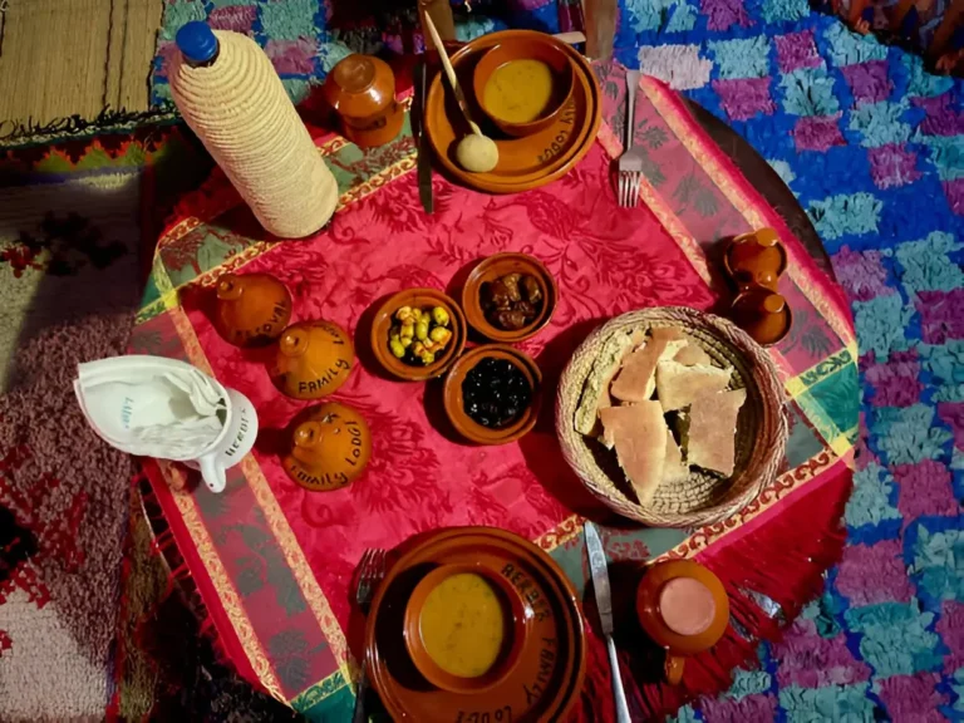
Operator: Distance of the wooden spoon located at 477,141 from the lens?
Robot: 143 centimeters
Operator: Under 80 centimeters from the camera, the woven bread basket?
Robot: no
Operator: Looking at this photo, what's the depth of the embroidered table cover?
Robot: 138 centimeters
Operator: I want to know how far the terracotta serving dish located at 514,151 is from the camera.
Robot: 146 centimeters
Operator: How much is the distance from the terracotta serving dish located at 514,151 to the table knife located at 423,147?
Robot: 13 centimeters
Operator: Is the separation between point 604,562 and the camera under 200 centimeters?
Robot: yes
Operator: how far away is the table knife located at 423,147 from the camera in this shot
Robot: 148 centimeters
